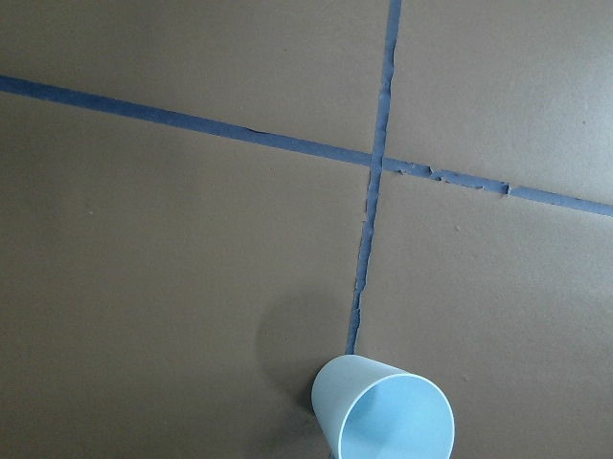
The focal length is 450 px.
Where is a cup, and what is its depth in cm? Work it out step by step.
Location: (381, 411)
Endpoints: (313, 406), (450, 406)
Size in pixels = 450 - 313 = 137 px
Physical size: about 9.2 cm
Depth = focal length * physical size / size in pixels = 450 * 9.2 / 137 = 30.2 cm
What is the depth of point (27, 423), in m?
0.283
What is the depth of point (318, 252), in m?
0.338
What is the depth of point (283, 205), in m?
0.330
